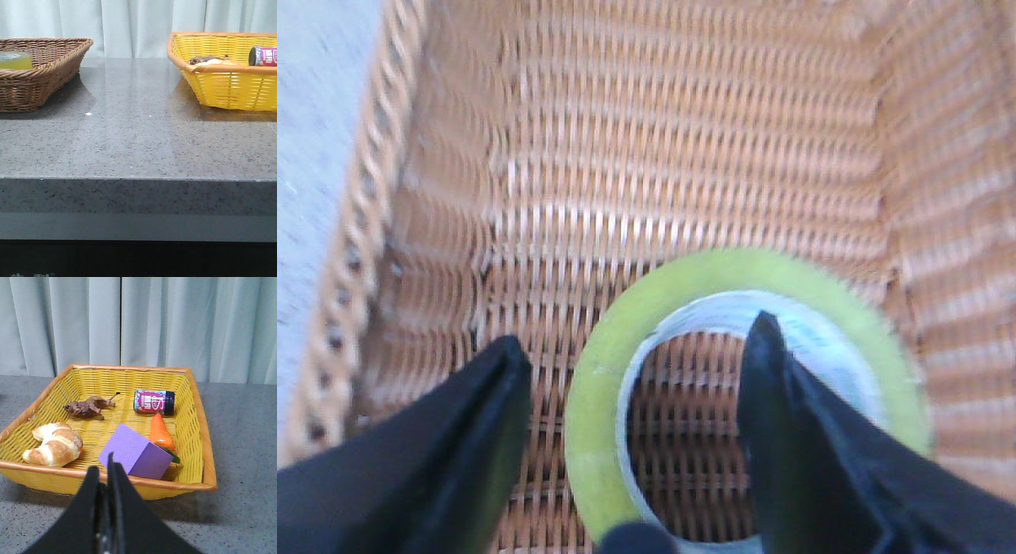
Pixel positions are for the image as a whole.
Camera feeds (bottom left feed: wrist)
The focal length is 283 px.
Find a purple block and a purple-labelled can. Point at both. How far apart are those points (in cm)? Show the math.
Purple block: at (137, 452), depth ≈ 34.2 cm
Purple-labelled can: at (154, 400), depth ≈ 55.2 cm
Gap across the image ≈ 9.1 cm
Depth gap = 55.2 − 34.2 = 21.0 cm
Straight-line distance = √(gap across the image² + depth gap²) = √(9.1² + 21.0²) = 22.9 cm
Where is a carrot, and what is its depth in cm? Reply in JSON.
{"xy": [161, 431], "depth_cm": 44.7}
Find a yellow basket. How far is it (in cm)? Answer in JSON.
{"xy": [68, 481], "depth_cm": 34.2}
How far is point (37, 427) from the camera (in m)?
0.468
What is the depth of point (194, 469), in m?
0.360
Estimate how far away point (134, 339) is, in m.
0.748
